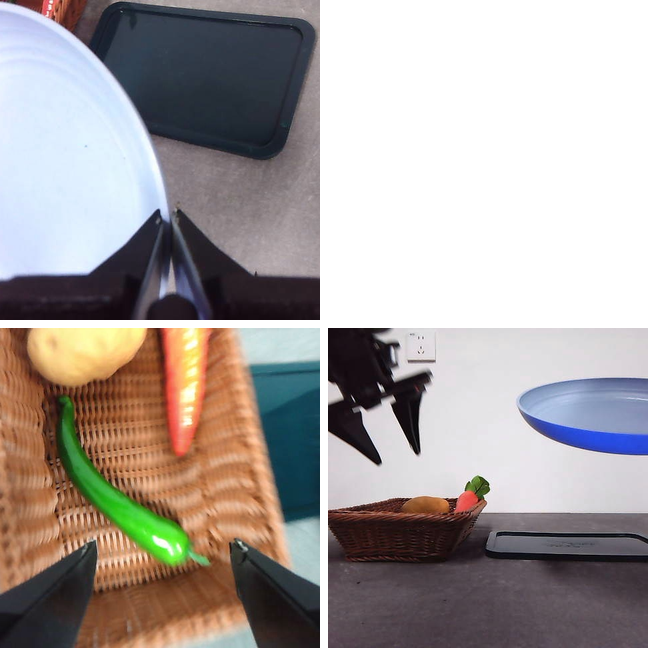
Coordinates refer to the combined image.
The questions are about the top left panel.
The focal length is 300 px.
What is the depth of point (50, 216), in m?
0.171
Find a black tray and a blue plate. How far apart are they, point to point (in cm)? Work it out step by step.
Black tray: pixel (207, 73), depth ~ 34.9 cm
Blue plate: pixel (35, 153), depth ~ 16.4 cm
Difference in the image plane ~ 15.2 cm
Depth difference = 34.9 - 16.4 = 18.5 cm
Straight-line distance = sqrt(difference in the image plane**2 + depth difference**2) = sqrt(15.2**2 + 18.5**2) = 23.9 cm
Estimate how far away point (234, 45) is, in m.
0.350
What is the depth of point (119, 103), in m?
0.131
